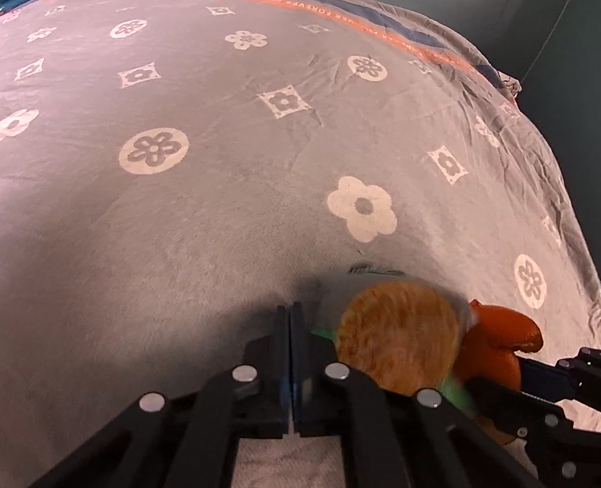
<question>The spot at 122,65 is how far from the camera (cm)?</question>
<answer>19.8 cm.</answer>
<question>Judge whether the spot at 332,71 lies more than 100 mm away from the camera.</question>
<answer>Yes.</answer>
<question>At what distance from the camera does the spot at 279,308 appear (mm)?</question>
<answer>118 mm.</answer>
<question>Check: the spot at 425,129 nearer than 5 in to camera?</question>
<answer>No.</answer>
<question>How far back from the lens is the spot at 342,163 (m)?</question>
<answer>0.190 m.</answer>
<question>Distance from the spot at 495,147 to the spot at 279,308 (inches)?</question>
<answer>12.2 in.</answer>
